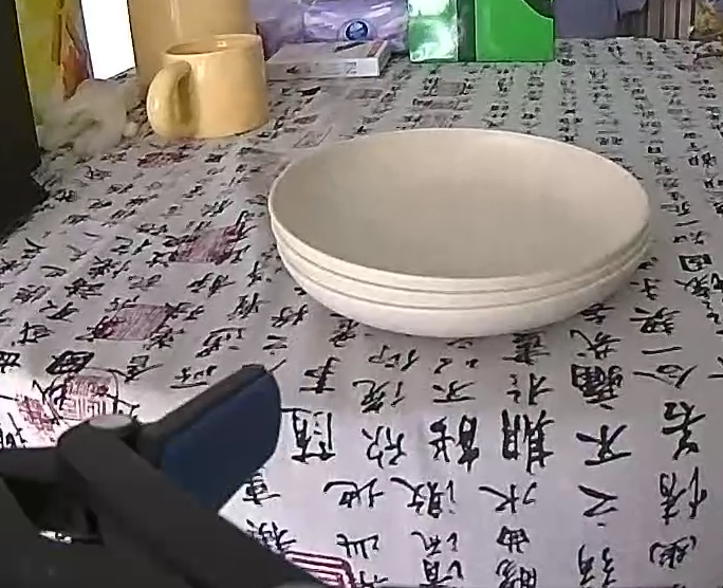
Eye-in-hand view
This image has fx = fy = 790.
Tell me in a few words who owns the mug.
Can't tell from the photo.
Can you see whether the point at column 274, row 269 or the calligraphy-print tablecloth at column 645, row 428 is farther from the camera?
The point at column 274, row 269.
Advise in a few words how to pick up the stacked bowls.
Grip the whole stack, keeping it level.
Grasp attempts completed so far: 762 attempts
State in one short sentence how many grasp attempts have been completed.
762 grasp attempts have been completed.
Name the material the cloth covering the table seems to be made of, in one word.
Fabric
